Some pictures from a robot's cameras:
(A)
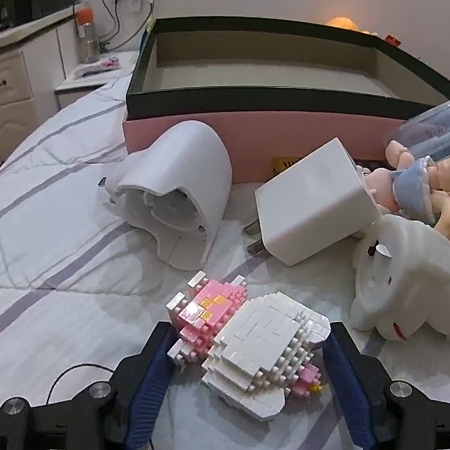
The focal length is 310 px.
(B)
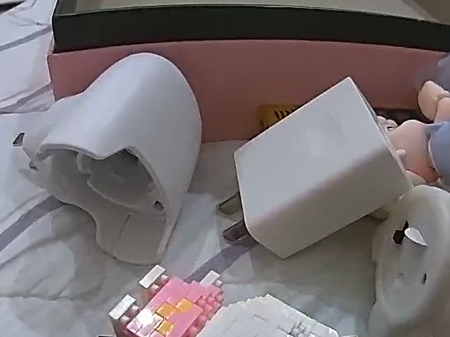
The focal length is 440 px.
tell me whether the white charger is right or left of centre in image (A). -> Right
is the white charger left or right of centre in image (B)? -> Right
